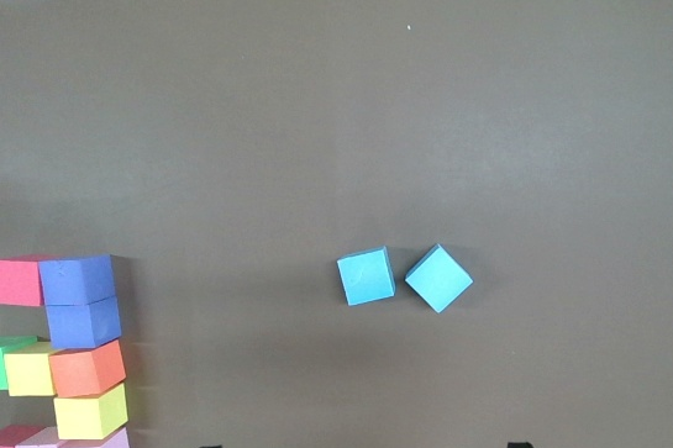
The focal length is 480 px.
In the real world, how wide is the light blue block at (437, 277)? Answer in cm. No need to be exact. Number only. -> 6
How far is the light blue block at (437, 277) located from the orange block at (91, 372)? Answer in cm. No need to be exact. Number only. -> 48
